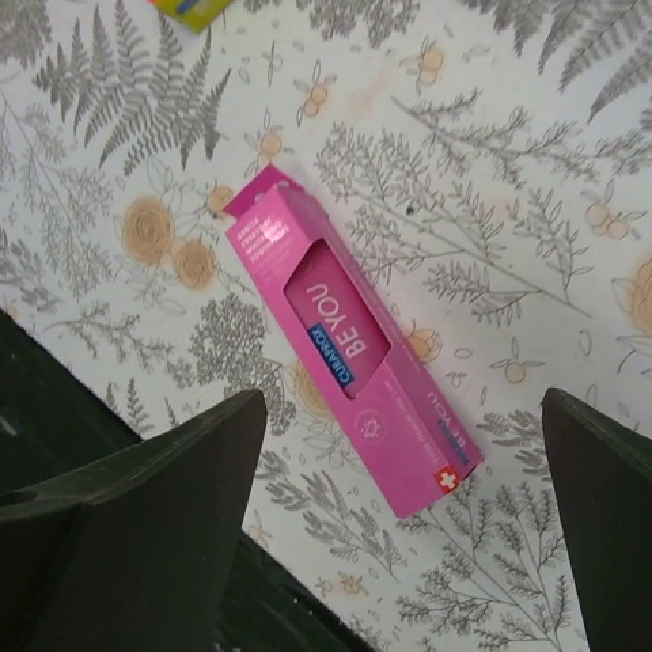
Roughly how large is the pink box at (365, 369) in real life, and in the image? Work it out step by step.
Real span ~ 17.1 cm
Edges: (249, 186), (444, 493)
Apparent span = sqrt((444 - 249)**2 + (493 - 186)**2) = 364 px
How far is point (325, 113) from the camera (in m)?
0.268
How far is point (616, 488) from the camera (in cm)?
9.6
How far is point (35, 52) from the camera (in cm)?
33.9
